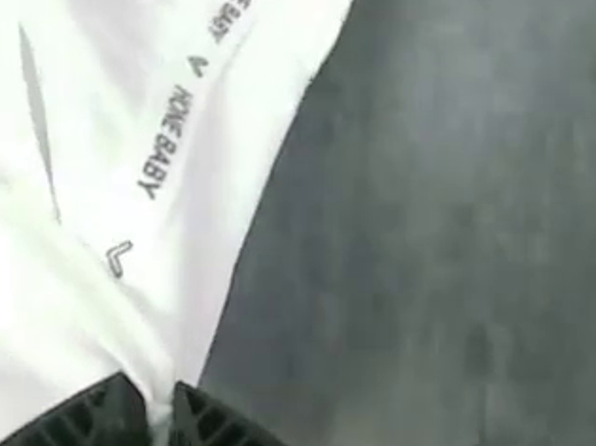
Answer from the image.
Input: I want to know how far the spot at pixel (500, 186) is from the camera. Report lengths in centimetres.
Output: 25.2 centimetres
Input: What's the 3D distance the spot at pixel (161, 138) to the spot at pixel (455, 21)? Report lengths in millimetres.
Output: 115 millimetres
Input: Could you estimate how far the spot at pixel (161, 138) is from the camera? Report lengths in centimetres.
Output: 15.7 centimetres
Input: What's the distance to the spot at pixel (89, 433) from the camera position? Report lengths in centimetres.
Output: 11.6 centimetres
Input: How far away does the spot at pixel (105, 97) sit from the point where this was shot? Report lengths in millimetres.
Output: 158 millimetres
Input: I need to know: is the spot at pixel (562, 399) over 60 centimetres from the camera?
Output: no
